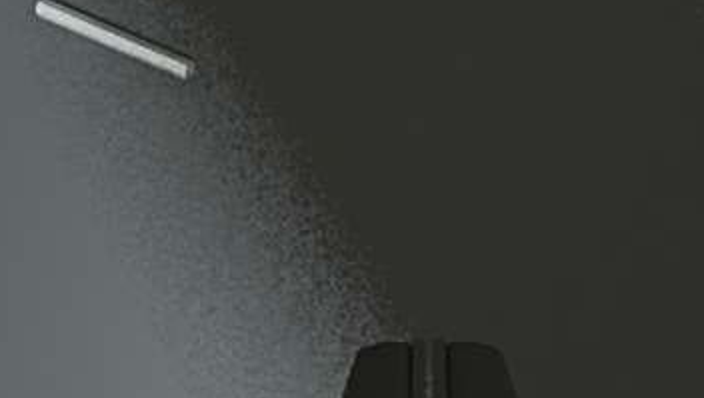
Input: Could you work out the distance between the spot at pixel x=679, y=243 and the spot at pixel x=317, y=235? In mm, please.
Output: It comes to 93 millimeters.
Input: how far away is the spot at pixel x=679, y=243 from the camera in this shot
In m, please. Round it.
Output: Its depth is about 0.19 meters.
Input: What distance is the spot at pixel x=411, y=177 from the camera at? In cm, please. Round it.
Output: Close to 20 centimeters.
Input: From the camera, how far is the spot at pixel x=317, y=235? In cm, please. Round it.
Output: Roughly 21 centimeters.
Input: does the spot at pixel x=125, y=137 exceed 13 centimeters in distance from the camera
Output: yes
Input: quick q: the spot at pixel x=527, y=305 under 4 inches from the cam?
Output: no
